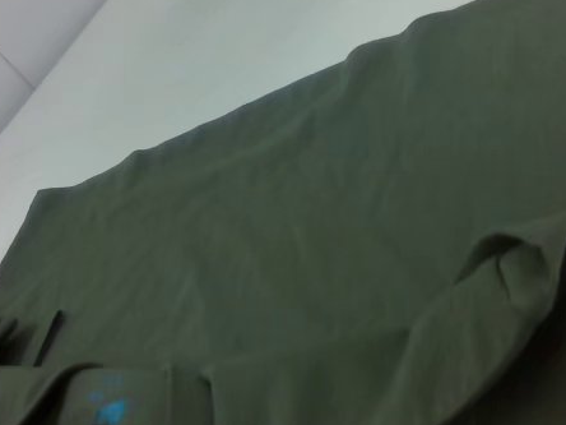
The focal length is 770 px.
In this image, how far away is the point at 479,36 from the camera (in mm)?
437

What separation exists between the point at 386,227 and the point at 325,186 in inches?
2.77

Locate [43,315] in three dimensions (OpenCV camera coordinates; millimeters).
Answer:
(-162, 70, 519)

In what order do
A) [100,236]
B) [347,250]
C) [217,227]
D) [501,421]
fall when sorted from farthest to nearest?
[100,236], [217,227], [347,250], [501,421]

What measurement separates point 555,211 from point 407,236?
6.3 centimetres

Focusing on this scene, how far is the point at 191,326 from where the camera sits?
407mm

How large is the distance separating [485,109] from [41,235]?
1.287 feet

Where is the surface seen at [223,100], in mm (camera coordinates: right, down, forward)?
(-48, -92, 628)

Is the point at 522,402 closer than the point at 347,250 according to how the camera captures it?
Yes

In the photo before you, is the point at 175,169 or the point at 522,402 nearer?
the point at 522,402

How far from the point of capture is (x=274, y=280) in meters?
0.389

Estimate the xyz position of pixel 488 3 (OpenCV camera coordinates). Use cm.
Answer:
(12.0, -12.3, 46.0)

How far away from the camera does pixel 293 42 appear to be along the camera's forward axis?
2.033 ft

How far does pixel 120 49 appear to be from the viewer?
3.208 feet

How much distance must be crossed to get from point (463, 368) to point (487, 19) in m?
0.242

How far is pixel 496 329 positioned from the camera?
0.279m

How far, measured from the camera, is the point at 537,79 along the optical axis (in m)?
0.376

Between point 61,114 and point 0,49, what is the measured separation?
0.261 metres

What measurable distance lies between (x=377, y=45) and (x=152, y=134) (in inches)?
9.86

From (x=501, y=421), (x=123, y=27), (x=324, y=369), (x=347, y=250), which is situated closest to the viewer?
(x=501, y=421)

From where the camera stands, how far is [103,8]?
1.224m

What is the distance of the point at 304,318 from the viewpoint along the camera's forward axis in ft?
1.151
